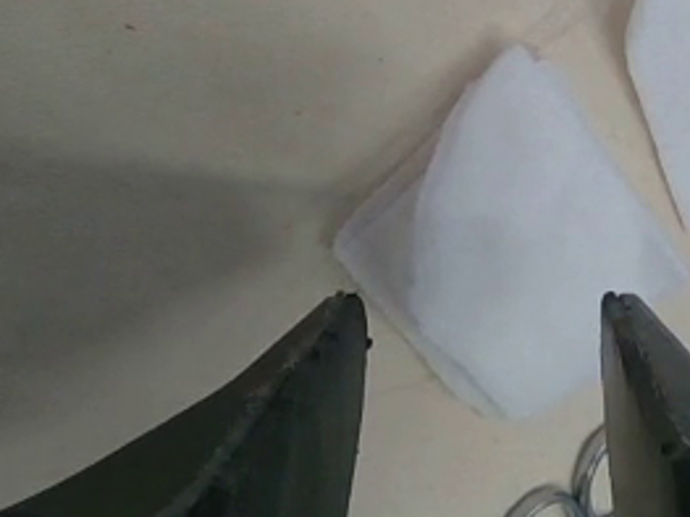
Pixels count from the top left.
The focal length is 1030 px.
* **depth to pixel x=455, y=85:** 172mm
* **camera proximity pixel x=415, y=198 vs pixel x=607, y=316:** pixel x=607, y=316
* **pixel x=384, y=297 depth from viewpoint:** 179mm
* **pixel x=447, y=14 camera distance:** 165mm
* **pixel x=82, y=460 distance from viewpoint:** 160mm
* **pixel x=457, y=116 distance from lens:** 173mm
